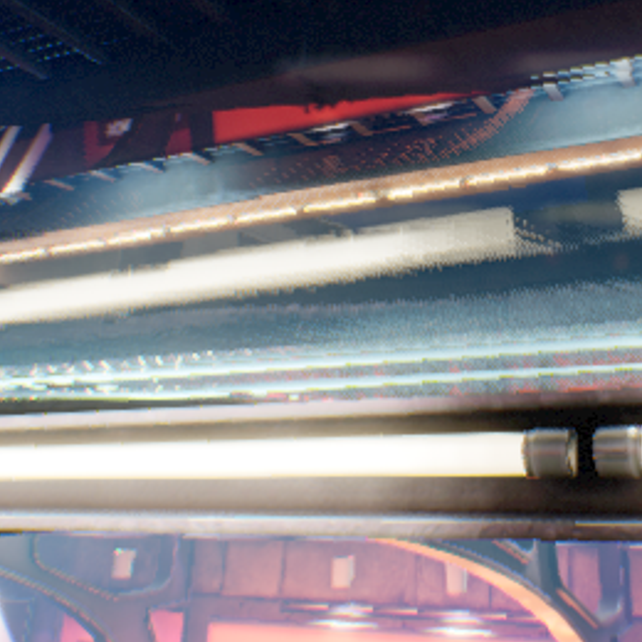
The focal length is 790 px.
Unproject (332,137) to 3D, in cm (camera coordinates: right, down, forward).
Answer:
(31, -499, 2124)

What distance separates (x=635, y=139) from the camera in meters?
17.3

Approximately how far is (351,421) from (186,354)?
145ft

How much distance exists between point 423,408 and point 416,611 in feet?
39.2

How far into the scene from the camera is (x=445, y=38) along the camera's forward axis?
1333 centimetres

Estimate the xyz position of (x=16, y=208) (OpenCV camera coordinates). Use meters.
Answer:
(-9.42, -3.89, 27.72)

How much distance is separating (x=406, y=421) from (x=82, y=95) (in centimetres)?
1817

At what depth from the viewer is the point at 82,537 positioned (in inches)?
667

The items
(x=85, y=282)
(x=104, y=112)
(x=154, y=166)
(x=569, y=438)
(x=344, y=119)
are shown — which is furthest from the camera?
(x=85, y=282)

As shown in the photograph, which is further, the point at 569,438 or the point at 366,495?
the point at 366,495

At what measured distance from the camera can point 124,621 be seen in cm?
1353

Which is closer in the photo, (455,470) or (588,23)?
(455,470)

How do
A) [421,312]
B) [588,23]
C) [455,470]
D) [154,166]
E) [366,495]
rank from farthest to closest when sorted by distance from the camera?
[421,312] → [154,166] → [588,23] → [366,495] → [455,470]

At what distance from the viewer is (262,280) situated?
42.5m

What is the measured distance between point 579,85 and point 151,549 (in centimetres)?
1284

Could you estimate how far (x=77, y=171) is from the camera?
26.5 meters

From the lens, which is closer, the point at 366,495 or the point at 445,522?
the point at 445,522

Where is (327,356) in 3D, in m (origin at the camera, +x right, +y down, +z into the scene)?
(0.56, 1.44, 39.91)

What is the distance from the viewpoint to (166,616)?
50.6ft

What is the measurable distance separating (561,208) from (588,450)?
3410 centimetres

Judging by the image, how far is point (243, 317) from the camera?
1683 inches

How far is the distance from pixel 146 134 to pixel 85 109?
1.40 metres

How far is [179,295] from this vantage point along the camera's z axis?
45245 mm
